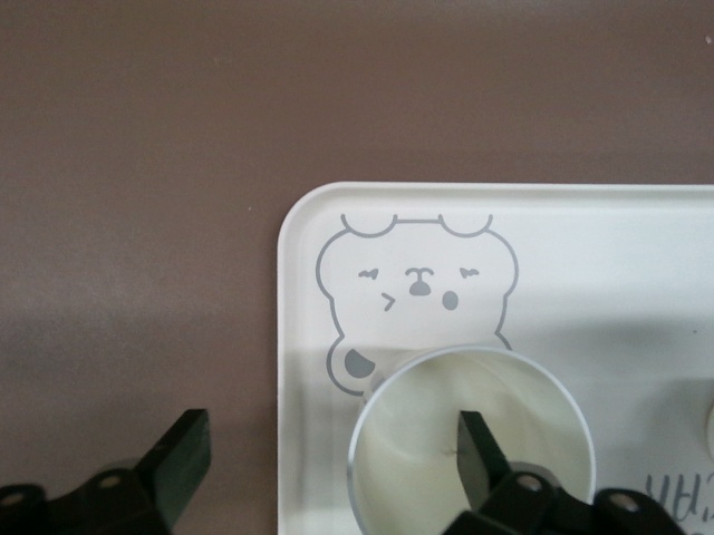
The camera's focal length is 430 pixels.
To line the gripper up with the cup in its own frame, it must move 0.043 meters down.
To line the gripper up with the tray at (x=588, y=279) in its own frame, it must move 0.053 meters up.
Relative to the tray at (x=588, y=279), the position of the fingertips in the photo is lower.
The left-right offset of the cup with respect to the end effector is 0.031 meters right.
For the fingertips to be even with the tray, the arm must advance 0.065 meters.
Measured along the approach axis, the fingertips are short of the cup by 0.033 meters.
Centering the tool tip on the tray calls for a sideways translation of 0.129 meters right.
